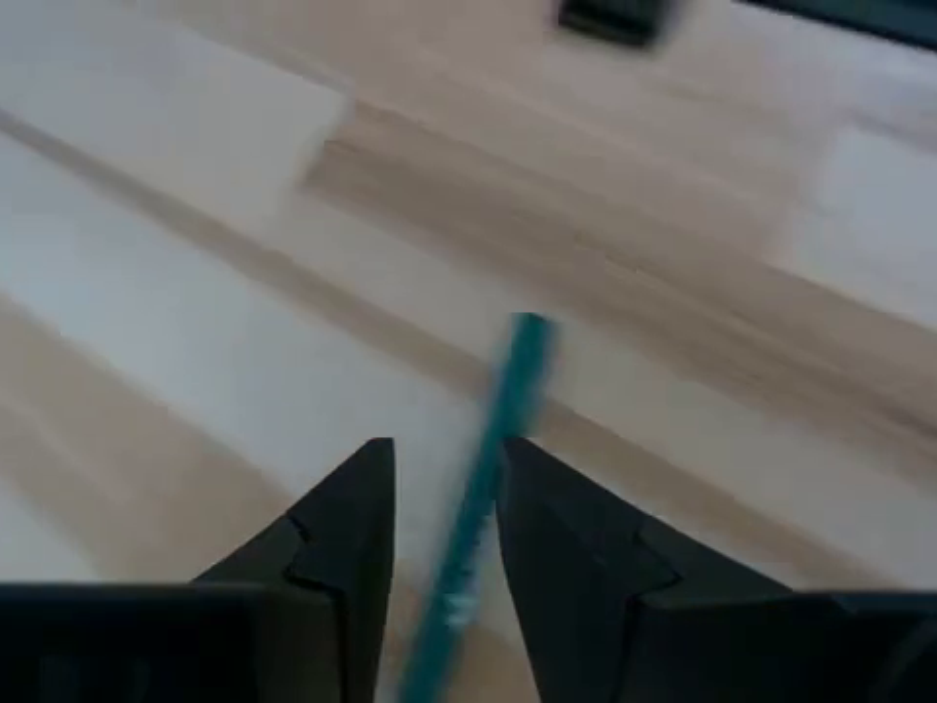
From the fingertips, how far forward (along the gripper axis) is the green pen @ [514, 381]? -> Roughly 0.7 inches
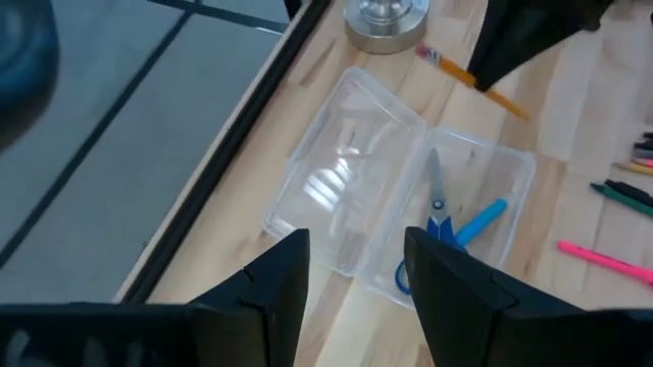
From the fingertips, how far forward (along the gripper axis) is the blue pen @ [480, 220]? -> Roughly 9.4 inches
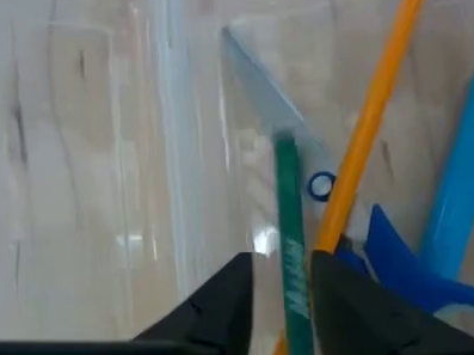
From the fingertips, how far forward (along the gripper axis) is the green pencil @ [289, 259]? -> Roughly 0.9 inches
